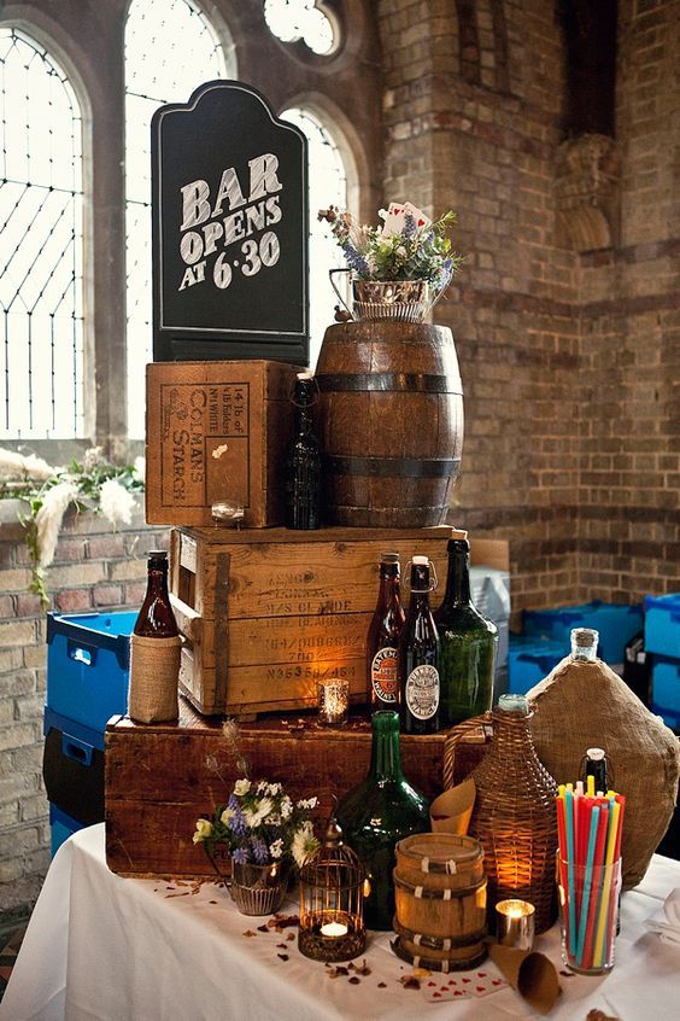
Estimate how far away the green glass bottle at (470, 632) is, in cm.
179.8
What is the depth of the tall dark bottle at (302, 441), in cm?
187.1
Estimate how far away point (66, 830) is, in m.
2.809
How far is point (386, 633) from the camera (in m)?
1.734
